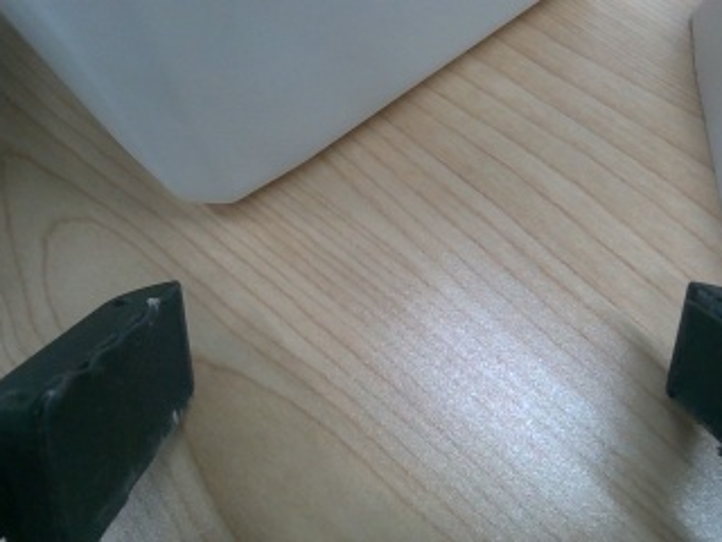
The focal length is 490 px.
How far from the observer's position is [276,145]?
105mm

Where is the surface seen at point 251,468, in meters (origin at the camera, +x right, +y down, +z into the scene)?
(-0.020, 0.037, 0.093)

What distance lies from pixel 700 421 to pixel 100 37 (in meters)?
0.107

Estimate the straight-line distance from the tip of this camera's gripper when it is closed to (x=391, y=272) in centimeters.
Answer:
1.0

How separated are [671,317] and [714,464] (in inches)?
1.15

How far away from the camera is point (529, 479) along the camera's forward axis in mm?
89

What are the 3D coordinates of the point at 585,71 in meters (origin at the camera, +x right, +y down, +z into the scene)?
(0.062, -0.055, 0.133)

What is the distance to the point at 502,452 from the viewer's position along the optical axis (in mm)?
91

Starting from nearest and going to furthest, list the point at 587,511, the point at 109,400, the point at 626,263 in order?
the point at 109,400 → the point at 587,511 → the point at 626,263

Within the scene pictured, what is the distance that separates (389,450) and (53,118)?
122mm

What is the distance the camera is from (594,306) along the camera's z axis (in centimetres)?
10.3

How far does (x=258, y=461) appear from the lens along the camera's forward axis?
9.3cm

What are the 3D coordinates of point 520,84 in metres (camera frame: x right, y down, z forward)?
(0.044, -0.051, 0.131)

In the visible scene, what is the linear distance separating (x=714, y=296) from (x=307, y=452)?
0.074 metres

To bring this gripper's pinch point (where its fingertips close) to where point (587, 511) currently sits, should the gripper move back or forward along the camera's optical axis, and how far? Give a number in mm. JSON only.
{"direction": "back", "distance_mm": 26}

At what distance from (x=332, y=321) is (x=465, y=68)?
0.081 m

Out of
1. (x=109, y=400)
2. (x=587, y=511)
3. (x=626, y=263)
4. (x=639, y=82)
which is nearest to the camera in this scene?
(x=109, y=400)

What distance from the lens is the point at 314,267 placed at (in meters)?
0.110

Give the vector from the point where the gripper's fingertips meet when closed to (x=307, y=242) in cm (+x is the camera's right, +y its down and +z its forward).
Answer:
(-2.6, -1.3, 0.2)

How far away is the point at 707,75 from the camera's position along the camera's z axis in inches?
4.92

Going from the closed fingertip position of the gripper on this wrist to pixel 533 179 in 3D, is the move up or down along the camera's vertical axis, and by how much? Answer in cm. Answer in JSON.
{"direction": "up", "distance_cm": 2.9}

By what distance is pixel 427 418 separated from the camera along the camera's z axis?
0.311 ft

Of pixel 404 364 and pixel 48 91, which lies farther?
pixel 48 91

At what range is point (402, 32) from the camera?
0.351 feet

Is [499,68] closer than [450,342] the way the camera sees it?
No

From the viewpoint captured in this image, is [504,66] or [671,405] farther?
[504,66]

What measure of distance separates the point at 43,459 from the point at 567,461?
0.083 meters
